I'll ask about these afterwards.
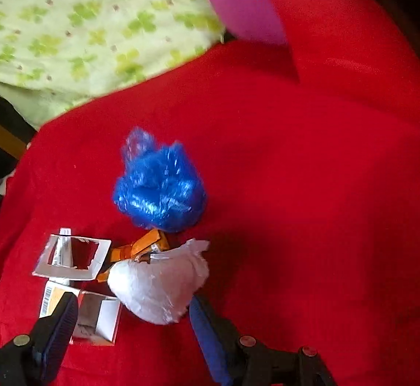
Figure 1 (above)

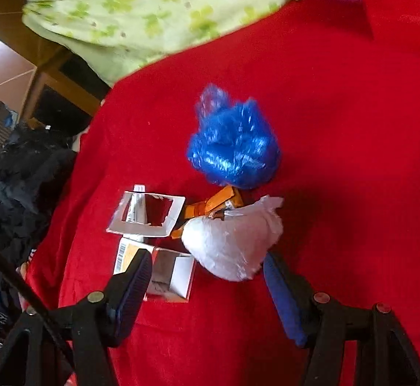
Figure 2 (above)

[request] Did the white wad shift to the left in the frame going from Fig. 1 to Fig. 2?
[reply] no
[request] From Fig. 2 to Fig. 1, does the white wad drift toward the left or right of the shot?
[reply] left
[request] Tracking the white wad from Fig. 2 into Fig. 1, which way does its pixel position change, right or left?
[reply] left
